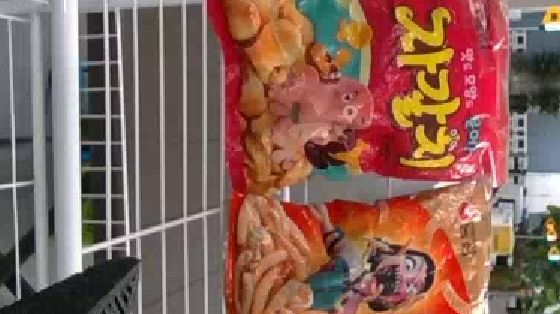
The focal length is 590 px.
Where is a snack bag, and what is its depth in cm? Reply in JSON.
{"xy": [364, 81], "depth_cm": 41.9}
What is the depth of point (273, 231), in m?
0.425
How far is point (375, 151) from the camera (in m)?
0.443
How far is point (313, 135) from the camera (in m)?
0.431
